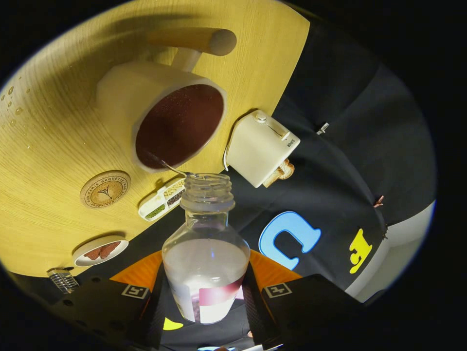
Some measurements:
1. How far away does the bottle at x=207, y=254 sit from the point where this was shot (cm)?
Around 8.1 centimetres
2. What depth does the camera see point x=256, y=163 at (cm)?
Around 43.2 centimetres
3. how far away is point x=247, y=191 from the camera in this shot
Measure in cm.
Around 70.8 centimetres
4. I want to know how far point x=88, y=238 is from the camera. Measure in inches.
Around 8.1 inches
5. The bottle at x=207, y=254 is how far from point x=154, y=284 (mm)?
Around 41 millimetres
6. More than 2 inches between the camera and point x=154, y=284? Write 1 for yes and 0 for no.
1
